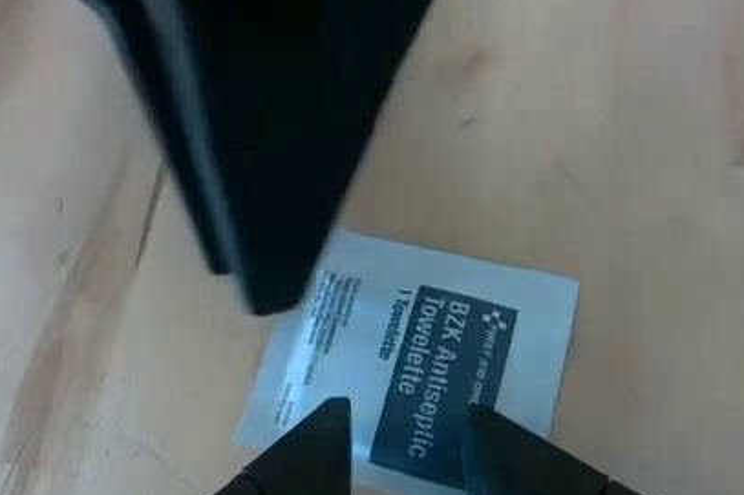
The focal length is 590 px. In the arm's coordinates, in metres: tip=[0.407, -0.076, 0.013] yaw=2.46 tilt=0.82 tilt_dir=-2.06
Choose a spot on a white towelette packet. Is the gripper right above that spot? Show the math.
White towelette packet: pixel (412, 366)
Spot straight below the gripper: (406, 433)
Gap right in the picture ≈ 0.001 m
Gap up in the picture ≈ 0.013 m
Picture right, in the arm's axes = (cos(yaw), sin(yaw)) = (cos(2.46), sin(2.46)) = (-0.777, 0.630)
Picture up, in the arm's axes = (-sin(yaw), cos(yaw)) = (-0.630, -0.777)
Move = gap right · picture right + gap up · picture up = 0.001 · (-0.777, 0.630) + 0.013 · (-0.630, -0.777) = (-0.009, -0.009) m
New position = tip + move = (0.407, -0.076) + (-0.009, -0.009) = (0.398, -0.085) m
Length of the move = √((-0.009)² + (-0.009)²) = 0.013 m
Lined up (within 0.02 m)? 0.013 < 0.02, so yes
